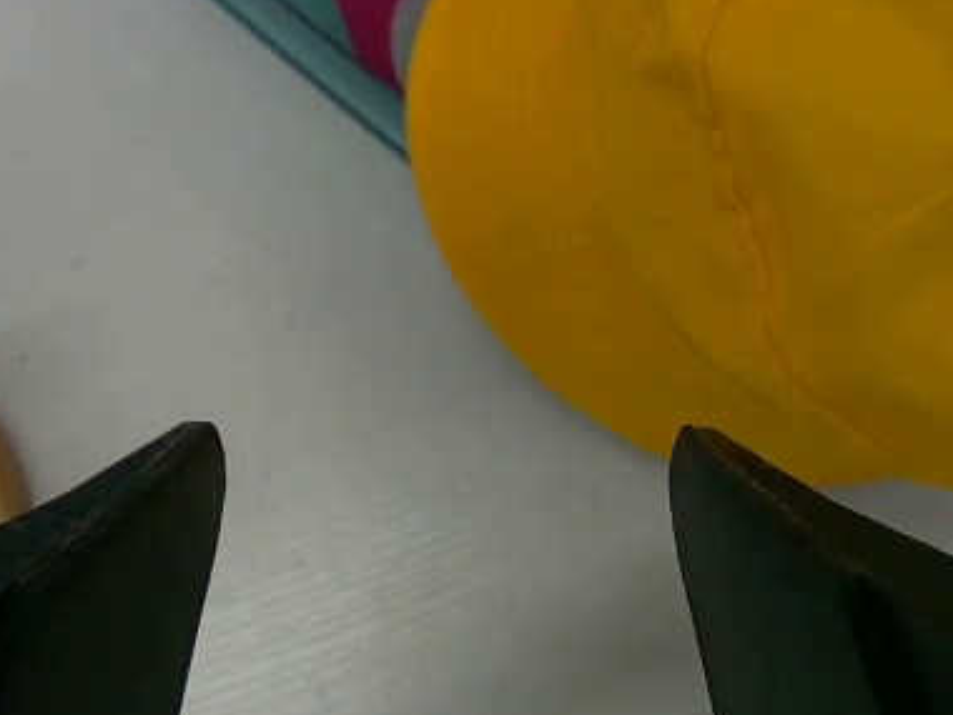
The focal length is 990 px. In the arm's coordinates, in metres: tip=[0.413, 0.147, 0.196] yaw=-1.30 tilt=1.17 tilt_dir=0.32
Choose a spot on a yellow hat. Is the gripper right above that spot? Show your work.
Yellow hat: at (833, 86)
Where the gripper would land: (489, 533)
Offset right in the picture ~ 0.066 m
Offset up in the picture ~ 0.055 m
Picture right, in the arm's axes = (cos(yaw), sin(yaw)) = (cos(-1.30), sin(-1.30)) = (0.267, -0.964)
Picture up, in the arm's axes = (-sin(yaw), cos(yaw)) = (0.964, 0.267)
Move = offset right * picture right + offset up * picture up = 0.066 * (0.267, -0.964) + 0.055 * (0.964, 0.267) = (0.071, -0.049) m
Target = tip + move = (0.413, 0.147) + (0.071, -0.049) = (0.484, 0.098) m
Length of the move = sqrt(0.071**2 + (-0.049)**2) = 0.086 m
Lined up (within 0.02 m)? 0.086 >= 0.02, so no
